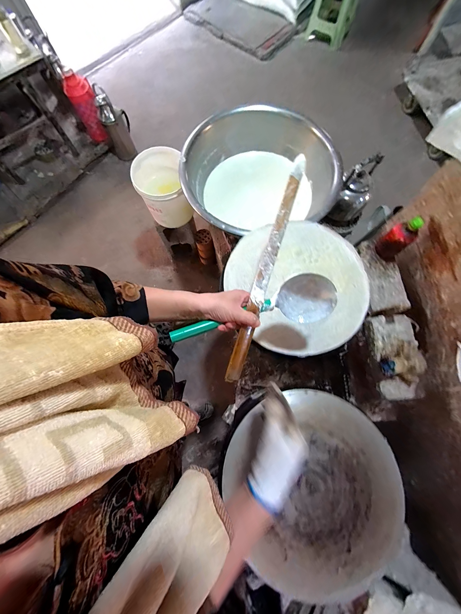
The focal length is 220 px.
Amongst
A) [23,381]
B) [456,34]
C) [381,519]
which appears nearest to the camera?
[23,381]

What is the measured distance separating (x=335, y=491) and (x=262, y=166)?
120.5 centimetres

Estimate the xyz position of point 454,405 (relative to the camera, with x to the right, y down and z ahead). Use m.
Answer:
(0.679, 0.300, 0.675)

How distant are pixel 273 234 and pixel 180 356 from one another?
1248mm

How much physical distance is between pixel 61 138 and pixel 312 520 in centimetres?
261.1

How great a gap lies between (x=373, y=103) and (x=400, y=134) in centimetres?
34.8

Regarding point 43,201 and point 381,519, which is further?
point 43,201

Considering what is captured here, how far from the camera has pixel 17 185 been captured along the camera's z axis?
66.16 inches

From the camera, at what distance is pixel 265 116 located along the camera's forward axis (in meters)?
0.900

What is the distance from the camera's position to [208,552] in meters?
0.241

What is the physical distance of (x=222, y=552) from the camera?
0.247 meters

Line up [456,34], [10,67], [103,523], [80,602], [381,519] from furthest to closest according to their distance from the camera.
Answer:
[456,34]
[10,67]
[381,519]
[103,523]
[80,602]

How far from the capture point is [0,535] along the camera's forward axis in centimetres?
11.0

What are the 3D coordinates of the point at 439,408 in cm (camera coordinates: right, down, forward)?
(66.7, 32.5, 71.0)

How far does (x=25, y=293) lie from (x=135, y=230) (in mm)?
1745

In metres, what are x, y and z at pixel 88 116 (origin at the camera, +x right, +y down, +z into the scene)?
(-1.036, -1.395, 1.626)

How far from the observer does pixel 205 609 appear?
0.289 meters

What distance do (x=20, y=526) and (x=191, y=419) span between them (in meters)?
0.130

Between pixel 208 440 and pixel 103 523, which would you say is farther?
pixel 208 440

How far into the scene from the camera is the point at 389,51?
5.771ft

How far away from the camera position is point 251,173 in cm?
106.4

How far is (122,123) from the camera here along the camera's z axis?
164.8 centimetres

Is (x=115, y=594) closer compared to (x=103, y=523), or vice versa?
(x=115, y=594)
